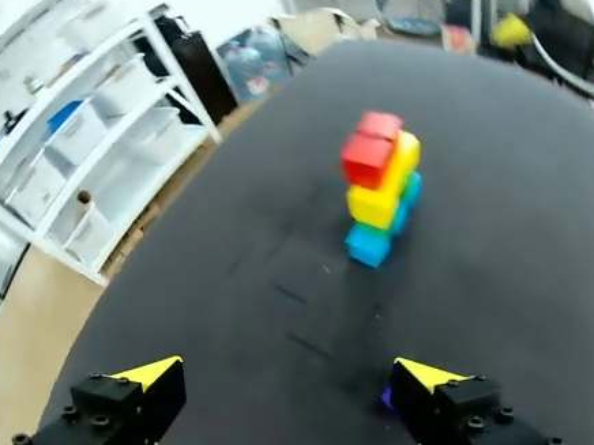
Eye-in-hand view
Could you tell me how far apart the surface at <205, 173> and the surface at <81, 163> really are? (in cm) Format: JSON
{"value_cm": 111}
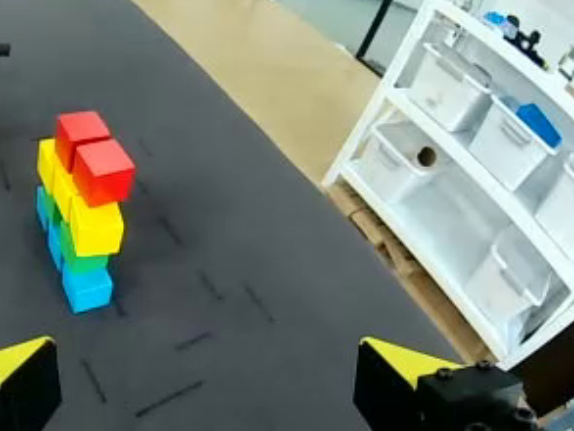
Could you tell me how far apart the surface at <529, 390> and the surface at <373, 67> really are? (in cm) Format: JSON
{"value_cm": 278}
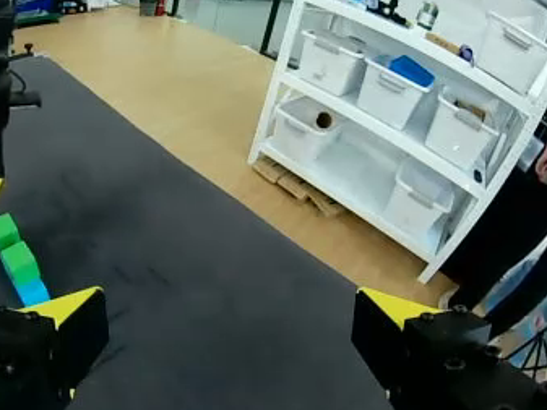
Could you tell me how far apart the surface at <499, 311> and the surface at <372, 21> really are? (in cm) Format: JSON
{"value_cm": 134}
